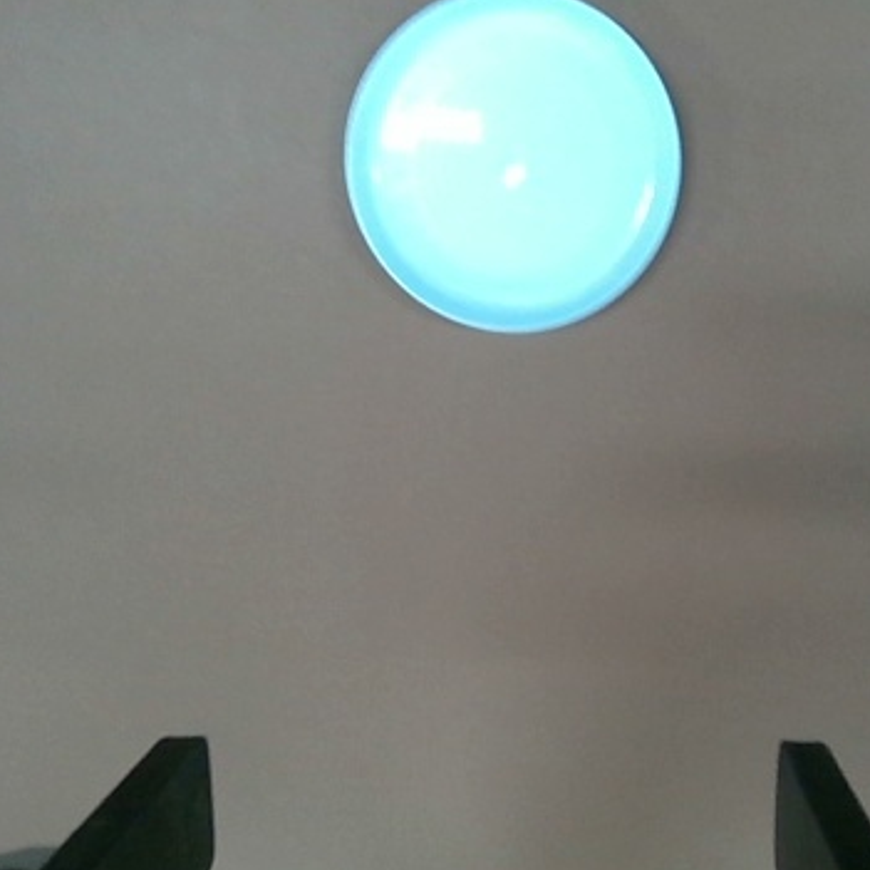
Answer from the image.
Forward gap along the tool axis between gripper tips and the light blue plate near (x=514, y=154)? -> 0.396 meters
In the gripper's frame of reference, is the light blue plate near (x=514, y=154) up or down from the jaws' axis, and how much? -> 0.185 meters up
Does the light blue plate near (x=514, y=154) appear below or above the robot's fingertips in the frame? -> above
